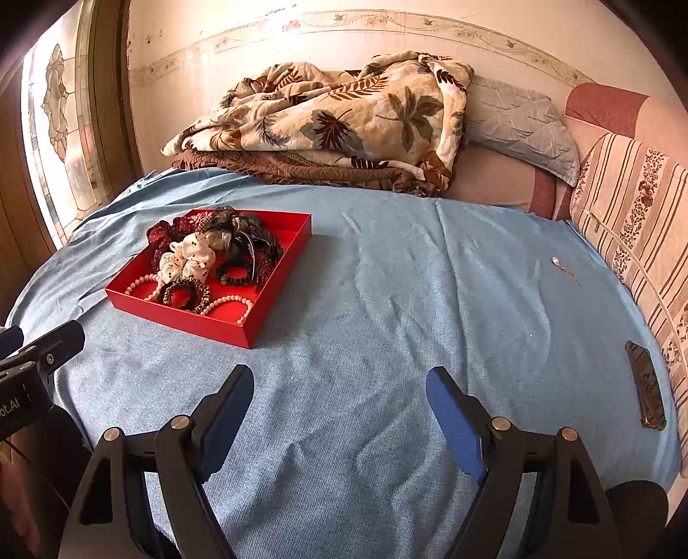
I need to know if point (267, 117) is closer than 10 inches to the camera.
No.

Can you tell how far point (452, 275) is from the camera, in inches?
13.6 inches.

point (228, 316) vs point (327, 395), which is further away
Point (228, 316).

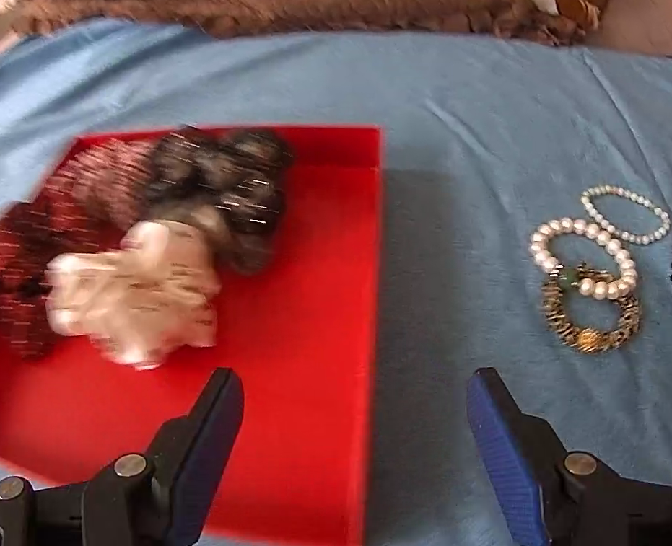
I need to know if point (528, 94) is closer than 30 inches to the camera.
Yes.

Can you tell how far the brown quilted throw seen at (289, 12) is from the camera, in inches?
16.9 inches.

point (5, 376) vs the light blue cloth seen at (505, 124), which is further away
The light blue cloth seen at (505, 124).

